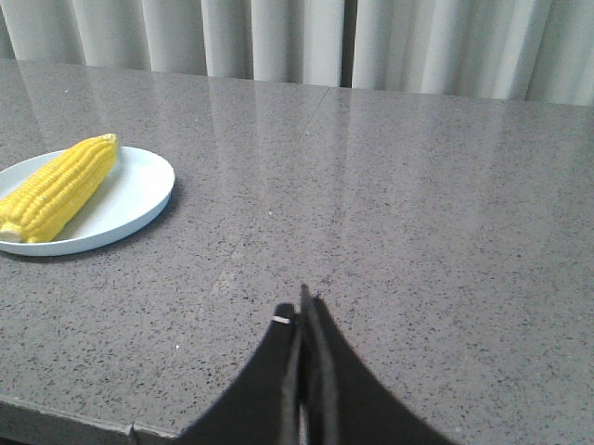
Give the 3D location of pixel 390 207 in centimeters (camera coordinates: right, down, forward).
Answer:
(9.5, -0.5, 45.4)

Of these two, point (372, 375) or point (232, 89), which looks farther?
point (232, 89)

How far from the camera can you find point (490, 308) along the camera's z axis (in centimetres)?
33.7

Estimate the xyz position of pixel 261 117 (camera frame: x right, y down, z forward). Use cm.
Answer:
(-4.7, -13.6, 65.7)

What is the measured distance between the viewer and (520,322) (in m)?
0.326

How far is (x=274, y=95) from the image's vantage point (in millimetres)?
739

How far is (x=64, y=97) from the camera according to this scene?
28.20 inches

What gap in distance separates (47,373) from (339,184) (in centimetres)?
31.6

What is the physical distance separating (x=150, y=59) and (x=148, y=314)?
0.634 meters

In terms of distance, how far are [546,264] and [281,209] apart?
0.235m

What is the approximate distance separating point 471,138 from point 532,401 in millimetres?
392

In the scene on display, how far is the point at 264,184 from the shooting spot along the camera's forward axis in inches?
19.38

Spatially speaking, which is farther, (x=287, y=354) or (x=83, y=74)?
(x=83, y=74)

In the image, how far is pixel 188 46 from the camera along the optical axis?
0.824 metres

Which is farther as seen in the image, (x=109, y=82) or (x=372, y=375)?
(x=109, y=82)

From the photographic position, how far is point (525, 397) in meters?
0.275

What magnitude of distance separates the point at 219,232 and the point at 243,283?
7.4 cm

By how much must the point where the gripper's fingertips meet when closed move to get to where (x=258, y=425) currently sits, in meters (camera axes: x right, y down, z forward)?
(-0.008, -0.002, -0.051)

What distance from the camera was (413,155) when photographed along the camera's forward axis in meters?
0.554

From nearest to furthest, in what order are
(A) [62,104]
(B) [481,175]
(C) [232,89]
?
(B) [481,175] < (A) [62,104] < (C) [232,89]

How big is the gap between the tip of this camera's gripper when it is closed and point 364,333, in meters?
0.211

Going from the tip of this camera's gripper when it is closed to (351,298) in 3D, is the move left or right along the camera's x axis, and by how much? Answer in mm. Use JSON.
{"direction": "right", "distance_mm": 40}

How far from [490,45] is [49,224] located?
25.72 inches

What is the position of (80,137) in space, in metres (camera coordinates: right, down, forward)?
(-0.275, -0.095, 0.592)

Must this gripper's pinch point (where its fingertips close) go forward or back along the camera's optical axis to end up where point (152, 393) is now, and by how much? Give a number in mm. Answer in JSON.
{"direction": "forward", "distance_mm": 160}

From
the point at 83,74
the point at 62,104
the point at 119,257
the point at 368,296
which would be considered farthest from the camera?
the point at 83,74

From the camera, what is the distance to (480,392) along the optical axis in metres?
0.278
